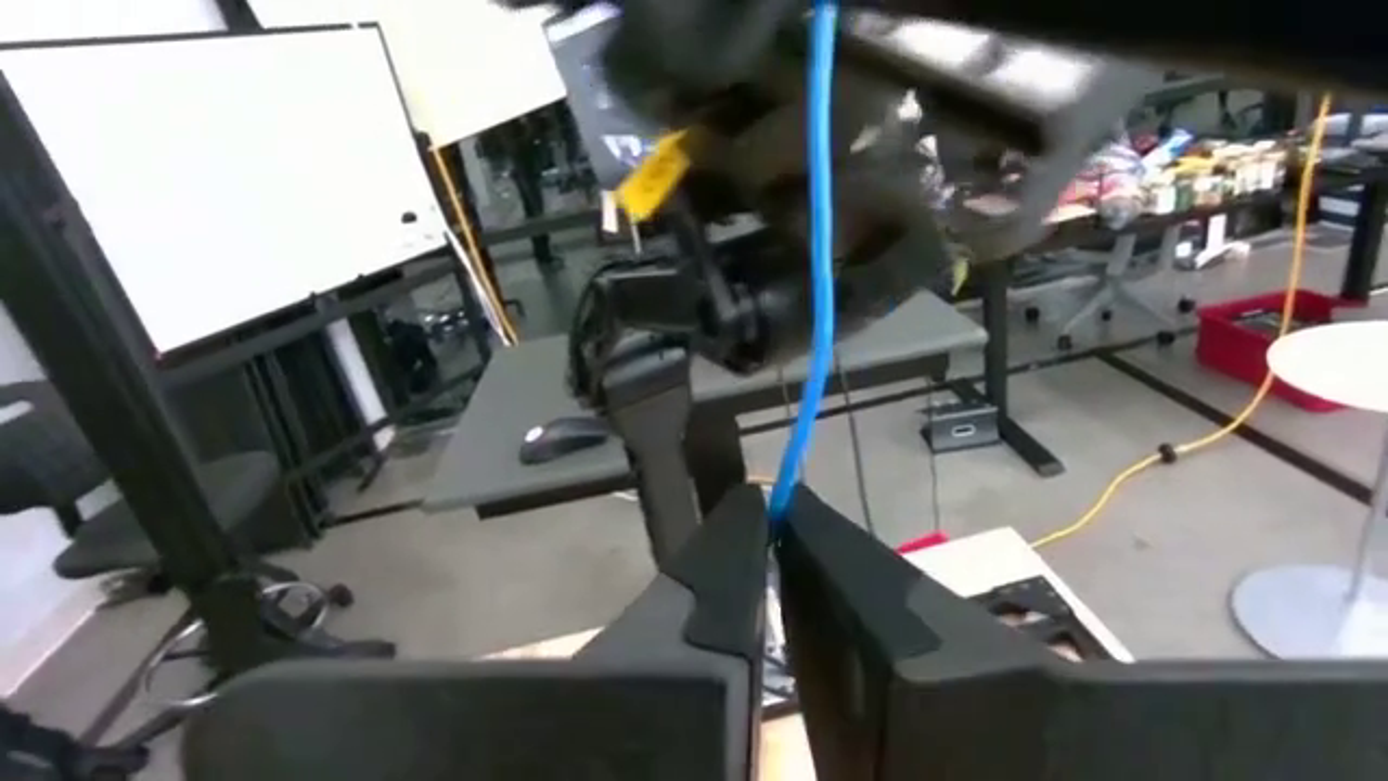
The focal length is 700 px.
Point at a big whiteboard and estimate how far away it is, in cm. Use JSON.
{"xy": [228, 139], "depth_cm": 230.7}
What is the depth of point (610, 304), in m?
0.460
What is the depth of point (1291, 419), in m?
2.261
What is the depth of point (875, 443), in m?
2.643
